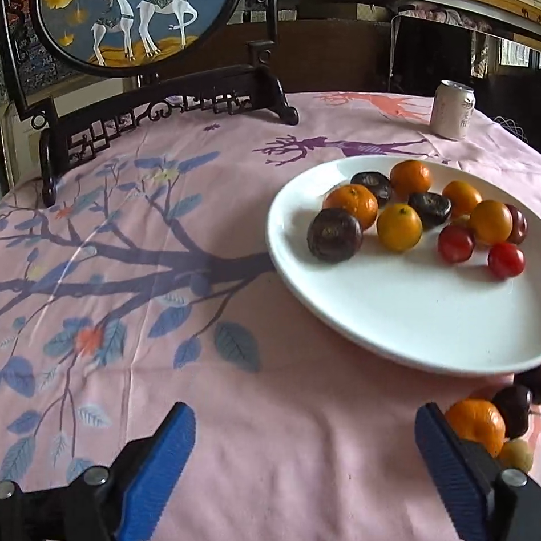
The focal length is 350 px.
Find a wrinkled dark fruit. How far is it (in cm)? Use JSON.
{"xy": [333, 235], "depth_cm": 24.3}
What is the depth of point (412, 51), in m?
2.14
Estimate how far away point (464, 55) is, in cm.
183.7
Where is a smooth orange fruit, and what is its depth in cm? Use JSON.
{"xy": [355, 199], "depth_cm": 25.8}
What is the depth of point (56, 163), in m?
0.38
